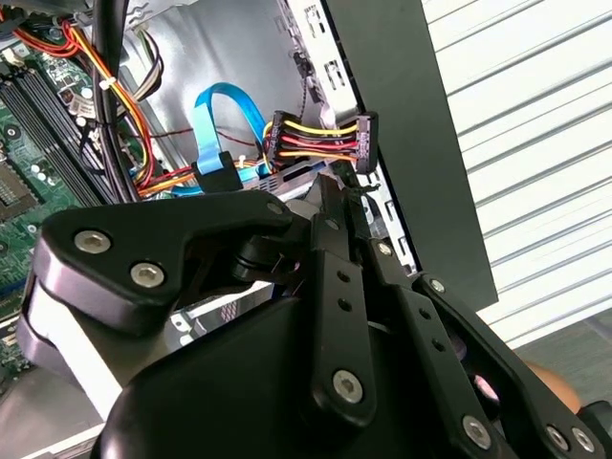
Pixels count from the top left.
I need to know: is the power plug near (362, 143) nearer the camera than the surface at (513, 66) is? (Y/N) Y
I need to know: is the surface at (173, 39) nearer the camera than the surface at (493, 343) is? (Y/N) N
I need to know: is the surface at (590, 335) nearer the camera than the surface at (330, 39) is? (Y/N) N
